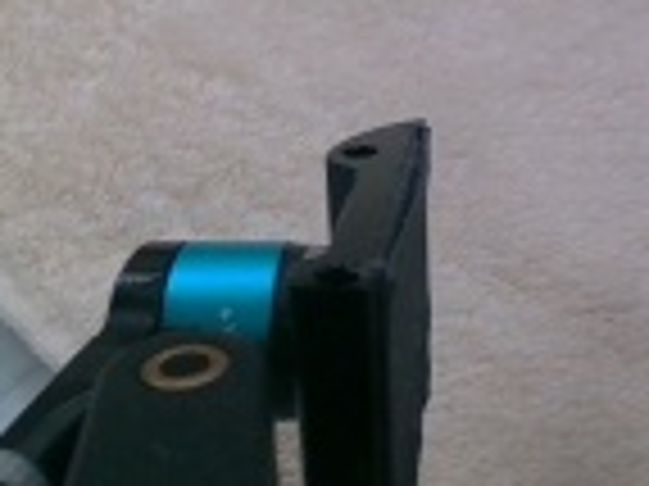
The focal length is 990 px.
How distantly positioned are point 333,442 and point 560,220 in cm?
9.4

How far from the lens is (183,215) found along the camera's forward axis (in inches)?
6.40

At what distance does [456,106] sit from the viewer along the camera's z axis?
0.569 feet

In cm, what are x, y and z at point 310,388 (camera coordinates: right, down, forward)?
(-0.1, 1.1, 7.6)

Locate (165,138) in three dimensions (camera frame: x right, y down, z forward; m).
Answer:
(-0.026, -0.018, 0.172)

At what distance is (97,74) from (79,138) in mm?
14

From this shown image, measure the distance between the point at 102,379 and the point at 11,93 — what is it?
4.72 inches

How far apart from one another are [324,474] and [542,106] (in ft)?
0.367

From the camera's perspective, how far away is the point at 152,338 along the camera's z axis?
76mm

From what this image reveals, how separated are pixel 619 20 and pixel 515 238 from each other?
5.7cm

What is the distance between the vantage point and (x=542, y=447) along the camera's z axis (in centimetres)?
13.9

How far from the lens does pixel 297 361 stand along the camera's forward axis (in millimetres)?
76

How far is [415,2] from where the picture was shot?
0.616 ft

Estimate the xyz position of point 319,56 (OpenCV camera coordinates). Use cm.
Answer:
(0.0, -3.4, 18.0)

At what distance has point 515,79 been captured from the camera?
17.7 centimetres

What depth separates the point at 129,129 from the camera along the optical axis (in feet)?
0.567

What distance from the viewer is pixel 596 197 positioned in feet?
0.532

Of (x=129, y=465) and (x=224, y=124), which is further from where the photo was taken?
(x=224, y=124)

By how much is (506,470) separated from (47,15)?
0.386 feet
